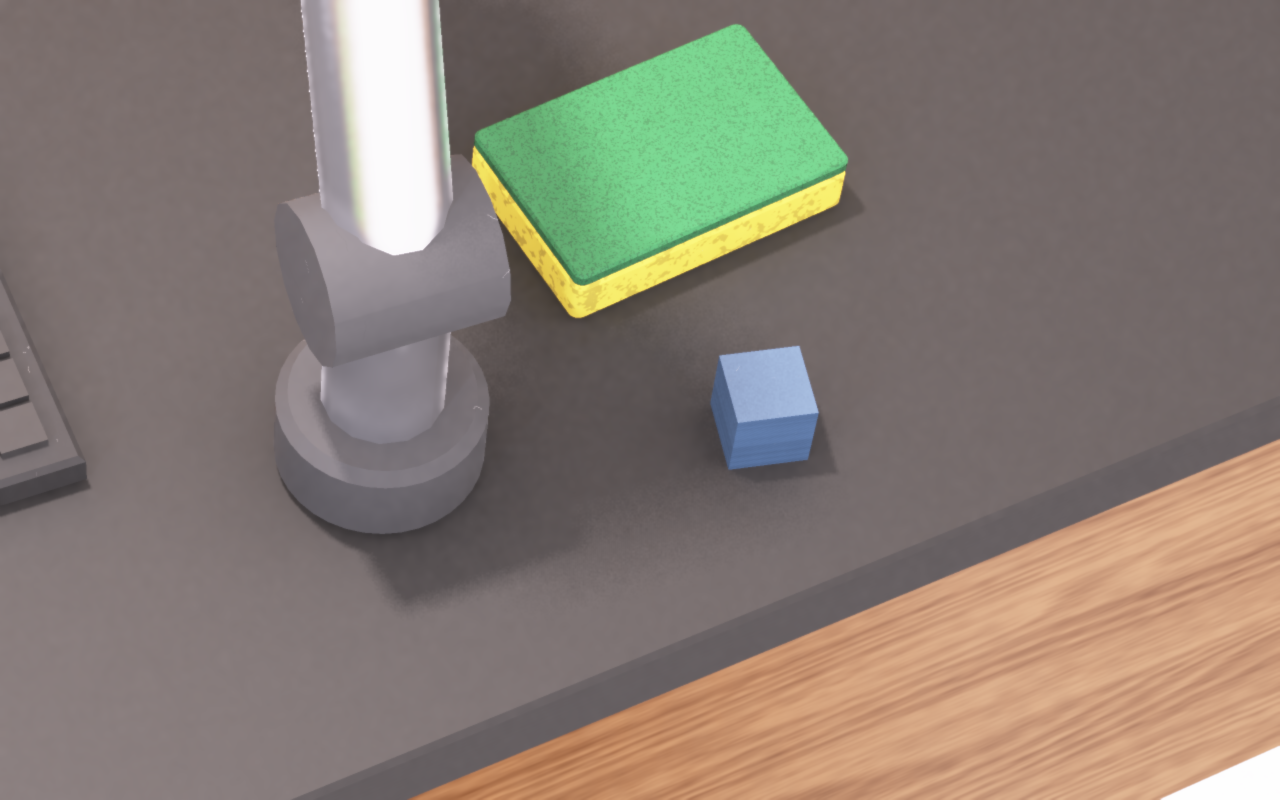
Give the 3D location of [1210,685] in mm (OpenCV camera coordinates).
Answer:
(357, 179, 2368)

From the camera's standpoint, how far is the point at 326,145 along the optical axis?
3.731 feet

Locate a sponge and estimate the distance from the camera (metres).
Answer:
[658,169], 1.317 metres

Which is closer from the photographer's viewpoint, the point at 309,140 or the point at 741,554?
the point at 741,554

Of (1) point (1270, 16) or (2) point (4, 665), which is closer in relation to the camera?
(2) point (4, 665)

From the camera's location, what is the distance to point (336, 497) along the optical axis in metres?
1.232

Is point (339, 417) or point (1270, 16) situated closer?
point (339, 417)

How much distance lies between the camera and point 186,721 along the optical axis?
3.943 ft

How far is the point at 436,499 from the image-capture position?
1238mm

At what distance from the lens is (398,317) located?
45.71 inches

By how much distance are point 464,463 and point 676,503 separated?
7.8cm

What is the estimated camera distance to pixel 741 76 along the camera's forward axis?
1.345 m

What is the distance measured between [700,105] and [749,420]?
0.137 metres

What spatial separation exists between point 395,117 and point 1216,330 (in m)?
0.350

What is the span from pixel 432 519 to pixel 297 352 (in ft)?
0.232

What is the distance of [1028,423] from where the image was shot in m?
1.300

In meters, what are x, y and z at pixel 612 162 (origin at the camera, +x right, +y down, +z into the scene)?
(-0.010, -0.083, 1.317)

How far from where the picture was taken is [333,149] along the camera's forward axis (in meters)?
1.135
